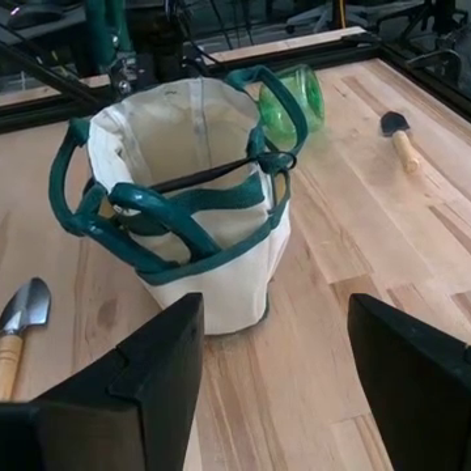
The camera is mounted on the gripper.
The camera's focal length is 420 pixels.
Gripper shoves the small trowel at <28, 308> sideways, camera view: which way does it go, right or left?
Left.
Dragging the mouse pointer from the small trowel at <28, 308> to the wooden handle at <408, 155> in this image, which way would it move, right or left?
Right.
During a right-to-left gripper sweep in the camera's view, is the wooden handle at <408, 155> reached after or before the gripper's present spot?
Before.
